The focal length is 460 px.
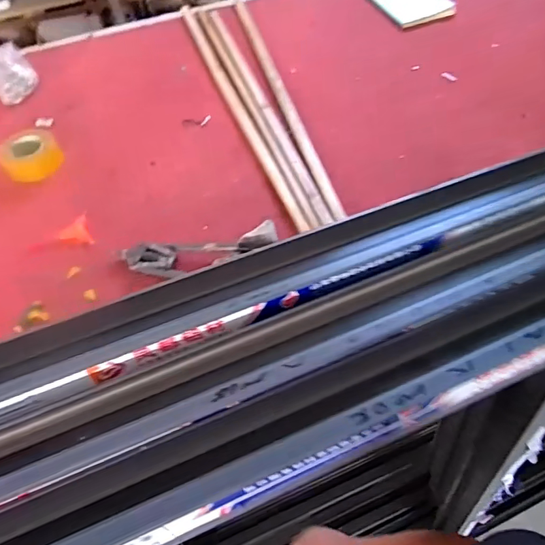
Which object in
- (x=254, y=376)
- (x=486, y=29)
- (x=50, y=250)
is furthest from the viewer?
(x=486, y=29)

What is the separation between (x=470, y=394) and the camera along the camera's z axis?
400mm

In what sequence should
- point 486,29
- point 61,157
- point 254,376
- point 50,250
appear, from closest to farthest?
point 254,376, point 50,250, point 61,157, point 486,29

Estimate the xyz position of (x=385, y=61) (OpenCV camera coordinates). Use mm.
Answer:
(335, -622, 1363)

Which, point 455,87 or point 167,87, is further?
point 167,87

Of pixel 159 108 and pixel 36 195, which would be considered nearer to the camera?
pixel 36 195

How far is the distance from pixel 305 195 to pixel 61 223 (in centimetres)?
54.2

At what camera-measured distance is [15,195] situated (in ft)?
3.764

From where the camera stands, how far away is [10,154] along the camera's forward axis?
1163mm

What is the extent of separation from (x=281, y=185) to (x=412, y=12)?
2.698ft

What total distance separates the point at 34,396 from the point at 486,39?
1412 millimetres

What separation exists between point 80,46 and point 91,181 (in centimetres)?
57.6

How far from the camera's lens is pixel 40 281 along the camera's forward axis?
0.993m

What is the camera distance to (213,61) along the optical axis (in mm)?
1413

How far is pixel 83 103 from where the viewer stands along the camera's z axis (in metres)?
1.329

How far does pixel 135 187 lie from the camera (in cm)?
110.3

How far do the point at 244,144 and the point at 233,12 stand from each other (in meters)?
0.659

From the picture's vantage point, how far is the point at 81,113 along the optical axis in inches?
51.45

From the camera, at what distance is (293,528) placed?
1311 mm

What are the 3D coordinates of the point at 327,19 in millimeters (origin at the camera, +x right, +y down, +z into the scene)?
(177, -798, 1484)

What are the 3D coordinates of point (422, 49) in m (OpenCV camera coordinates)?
(0.449, -0.662, 1.367)

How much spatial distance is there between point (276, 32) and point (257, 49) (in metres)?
0.101
